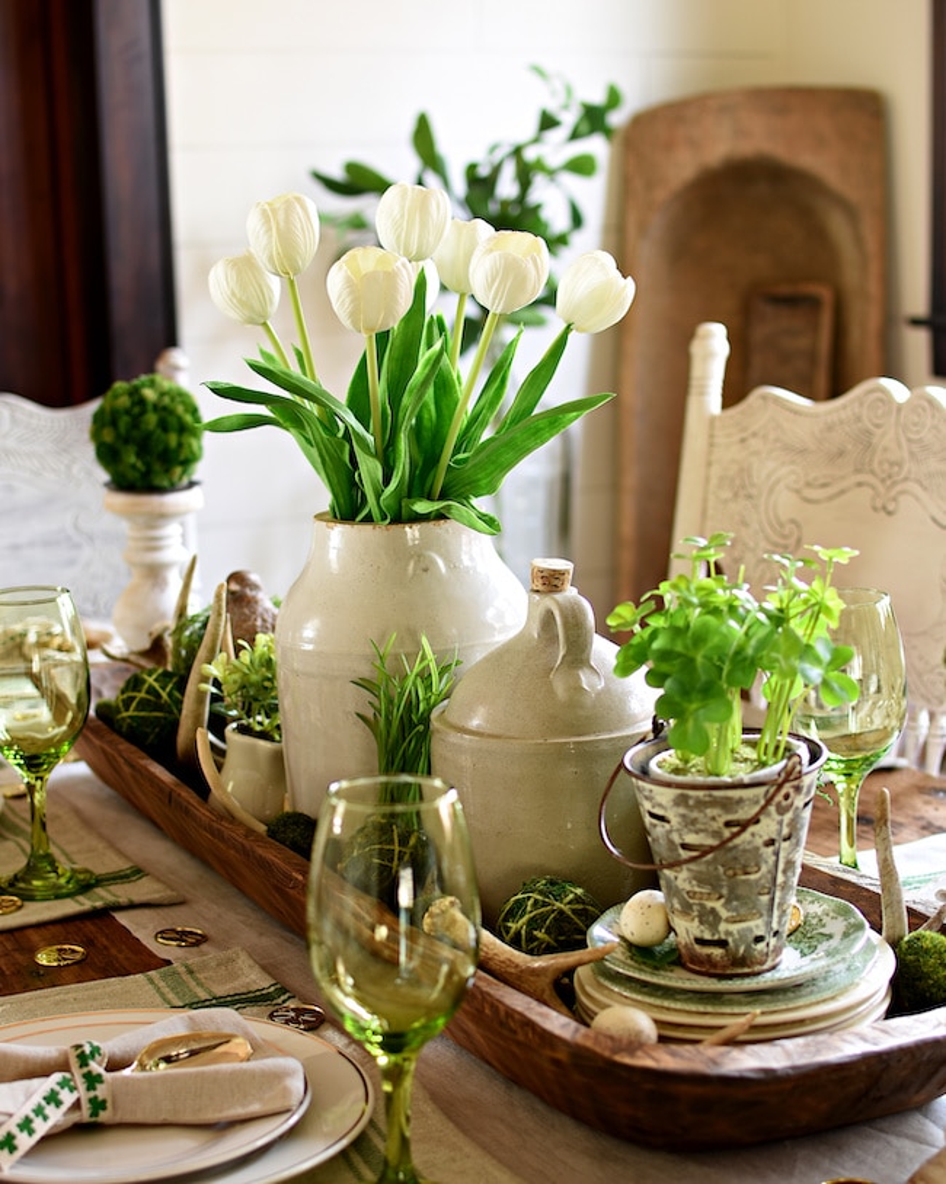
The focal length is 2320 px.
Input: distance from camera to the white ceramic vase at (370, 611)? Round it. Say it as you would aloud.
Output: Five feet
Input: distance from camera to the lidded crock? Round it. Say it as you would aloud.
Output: Five feet
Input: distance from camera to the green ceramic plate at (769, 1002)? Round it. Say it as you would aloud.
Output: Four feet
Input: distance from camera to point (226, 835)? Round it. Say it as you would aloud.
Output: Six feet
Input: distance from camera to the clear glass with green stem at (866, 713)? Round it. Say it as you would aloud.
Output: Five feet
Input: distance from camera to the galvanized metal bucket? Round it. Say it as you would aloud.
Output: Four feet
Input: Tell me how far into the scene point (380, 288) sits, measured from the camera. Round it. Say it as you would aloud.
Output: Five feet
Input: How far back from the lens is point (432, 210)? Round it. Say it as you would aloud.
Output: Five feet
